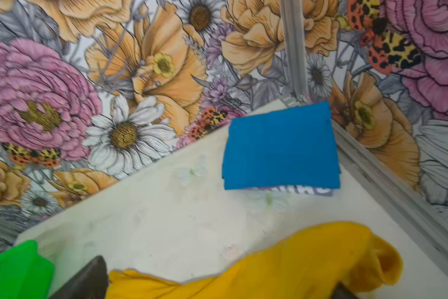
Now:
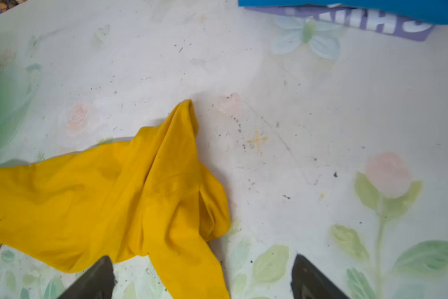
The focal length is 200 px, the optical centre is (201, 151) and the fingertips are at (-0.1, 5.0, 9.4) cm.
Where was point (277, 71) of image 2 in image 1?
[256, 224]
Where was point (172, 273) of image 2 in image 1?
out of view
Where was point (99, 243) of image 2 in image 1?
out of view
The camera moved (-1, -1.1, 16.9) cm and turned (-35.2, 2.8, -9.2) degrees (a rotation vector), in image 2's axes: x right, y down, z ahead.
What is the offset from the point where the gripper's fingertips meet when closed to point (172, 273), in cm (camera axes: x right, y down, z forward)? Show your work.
In image 1: out of view, so can't triangulate
Depth by eye: about 24.6 cm
Right of the camera: about -3.6 cm
Down from the camera: about 14.0 cm
Offset = (right, down, depth) - fingertips = (-3.6, 14.0, 24.6) - (-0.1, 5.0, 9.4) = (-3.5, 9.0, 15.2) cm
Would the fingertips close on that exact spot? no
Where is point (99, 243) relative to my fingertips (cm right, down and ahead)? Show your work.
In image 1: out of view, so can't triangulate
Depth by eye: about 27.3 cm
Right of the camera: about -14.0 cm
Down from the camera: about 11.7 cm
Offset = (right, down, depth) - fingertips = (-14.0, 11.7, 27.3) - (-0.1, 5.0, 9.4) = (-13.9, 6.7, 17.9) cm
Would the fingertips close on that exact spot? no
